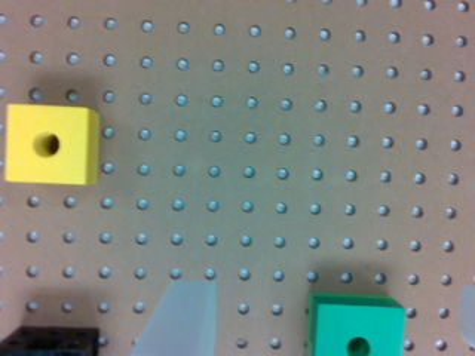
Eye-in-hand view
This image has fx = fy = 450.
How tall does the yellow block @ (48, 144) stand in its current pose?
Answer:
About 3.1cm
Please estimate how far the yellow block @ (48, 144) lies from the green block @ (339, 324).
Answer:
About 23.1cm
